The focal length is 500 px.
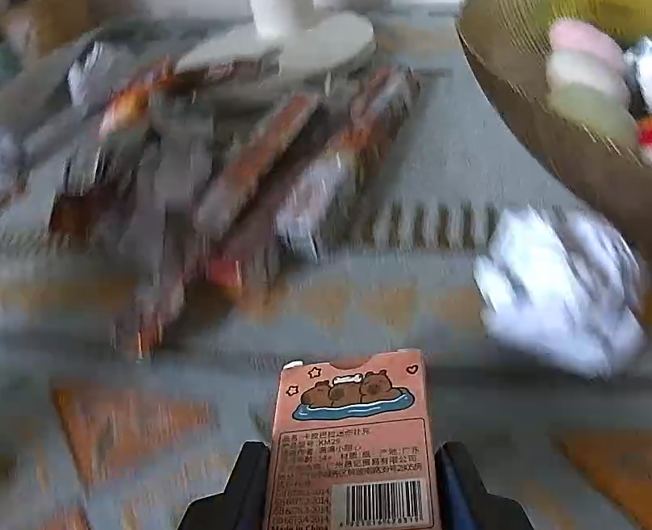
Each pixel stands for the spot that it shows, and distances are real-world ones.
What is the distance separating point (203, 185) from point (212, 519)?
16.2cm

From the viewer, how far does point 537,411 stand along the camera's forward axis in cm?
14.4

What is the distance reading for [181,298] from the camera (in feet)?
0.646

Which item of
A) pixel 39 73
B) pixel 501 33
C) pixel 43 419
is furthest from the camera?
pixel 39 73

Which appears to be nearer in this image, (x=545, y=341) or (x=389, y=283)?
(x=545, y=341)

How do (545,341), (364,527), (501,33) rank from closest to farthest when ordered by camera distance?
(364,527) → (545,341) → (501,33)

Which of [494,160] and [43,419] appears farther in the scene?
[494,160]

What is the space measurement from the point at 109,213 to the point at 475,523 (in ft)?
0.594

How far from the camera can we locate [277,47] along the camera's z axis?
0.350m

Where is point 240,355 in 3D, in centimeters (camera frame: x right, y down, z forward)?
(-3.1, 3.3, 18.0)

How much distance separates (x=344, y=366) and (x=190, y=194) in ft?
0.396

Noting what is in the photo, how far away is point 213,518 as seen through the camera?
83 millimetres

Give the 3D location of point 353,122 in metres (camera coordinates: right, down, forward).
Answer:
(0.013, -0.073, 0.248)

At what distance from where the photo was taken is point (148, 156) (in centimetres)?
21.3

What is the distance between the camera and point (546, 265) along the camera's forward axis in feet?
0.469

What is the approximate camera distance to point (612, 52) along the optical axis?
0.233m

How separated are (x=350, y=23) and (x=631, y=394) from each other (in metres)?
0.328

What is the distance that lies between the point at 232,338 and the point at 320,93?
141 mm

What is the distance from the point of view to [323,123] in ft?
0.816

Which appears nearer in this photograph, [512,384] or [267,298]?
[512,384]

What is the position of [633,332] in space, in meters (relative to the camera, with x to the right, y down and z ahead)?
(0.096, 0.019, 0.133)

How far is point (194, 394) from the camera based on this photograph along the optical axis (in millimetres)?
172

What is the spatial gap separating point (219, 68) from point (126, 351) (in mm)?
193
